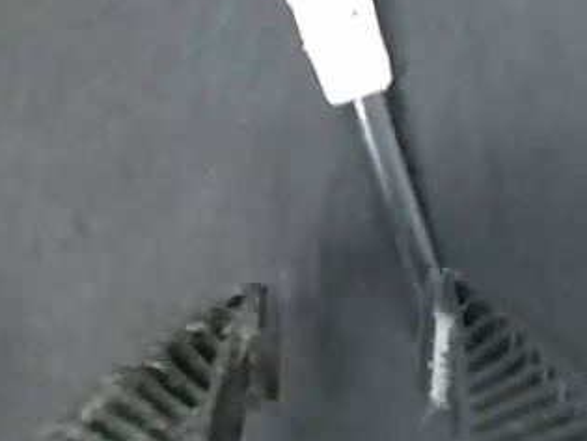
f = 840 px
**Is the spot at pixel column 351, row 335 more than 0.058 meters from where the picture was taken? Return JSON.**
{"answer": true}

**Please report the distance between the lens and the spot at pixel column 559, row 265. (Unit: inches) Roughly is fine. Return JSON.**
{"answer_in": 5}

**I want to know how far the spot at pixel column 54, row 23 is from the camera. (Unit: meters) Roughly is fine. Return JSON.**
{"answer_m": 0.13}

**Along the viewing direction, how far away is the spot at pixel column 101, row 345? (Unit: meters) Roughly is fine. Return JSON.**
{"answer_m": 0.14}

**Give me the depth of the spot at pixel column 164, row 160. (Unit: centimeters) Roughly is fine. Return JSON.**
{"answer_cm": 13}

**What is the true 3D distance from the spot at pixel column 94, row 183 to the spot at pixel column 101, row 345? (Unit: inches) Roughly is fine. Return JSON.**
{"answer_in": 1}

